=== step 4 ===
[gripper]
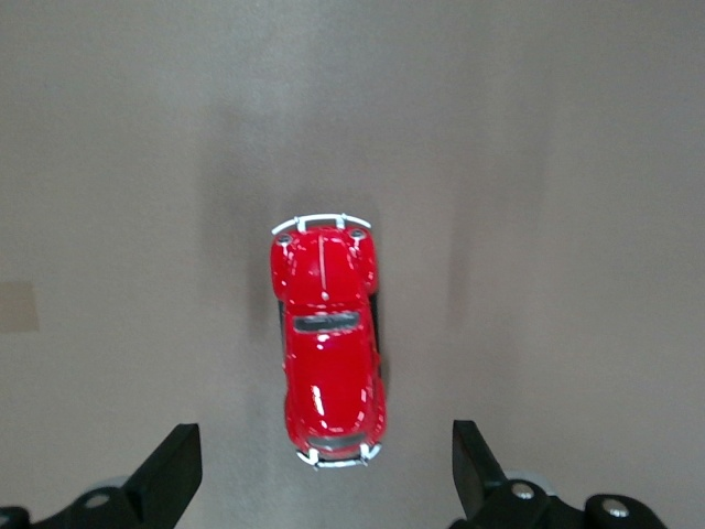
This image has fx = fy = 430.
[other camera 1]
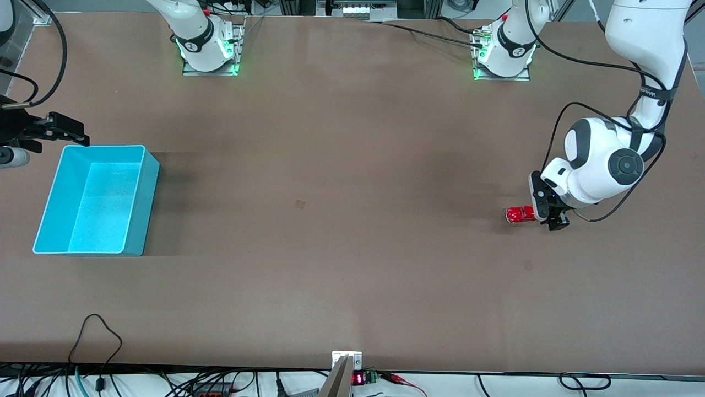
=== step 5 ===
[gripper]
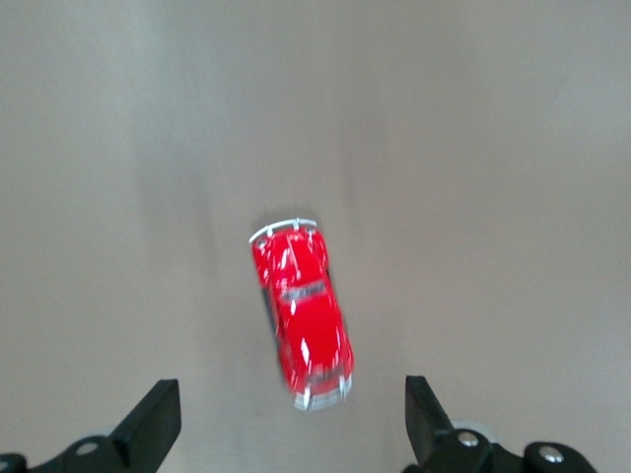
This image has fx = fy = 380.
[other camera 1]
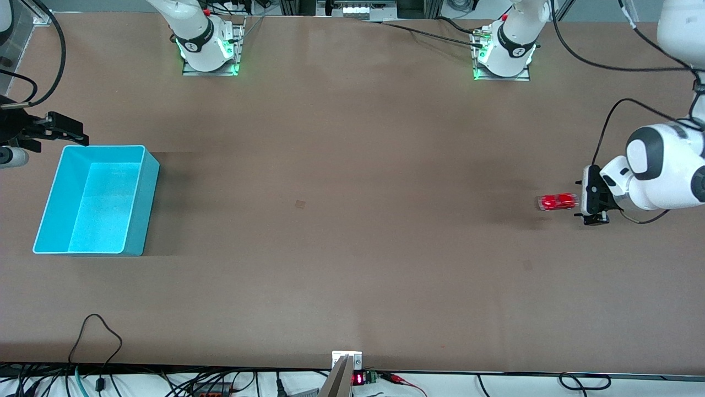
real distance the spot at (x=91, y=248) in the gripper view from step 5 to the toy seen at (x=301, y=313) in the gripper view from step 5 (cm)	13
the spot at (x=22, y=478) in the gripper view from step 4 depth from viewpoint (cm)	20
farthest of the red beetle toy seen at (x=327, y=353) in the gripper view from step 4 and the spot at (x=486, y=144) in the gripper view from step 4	spot at (x=486, y=144) in the gripper view from step 4
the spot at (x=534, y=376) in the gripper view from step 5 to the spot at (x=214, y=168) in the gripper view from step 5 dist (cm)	28
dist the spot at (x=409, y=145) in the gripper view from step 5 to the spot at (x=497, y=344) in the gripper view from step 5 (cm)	16
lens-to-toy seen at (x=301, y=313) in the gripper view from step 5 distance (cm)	23
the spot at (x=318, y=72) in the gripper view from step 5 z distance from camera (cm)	26
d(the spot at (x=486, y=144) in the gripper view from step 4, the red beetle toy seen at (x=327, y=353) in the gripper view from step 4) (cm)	12
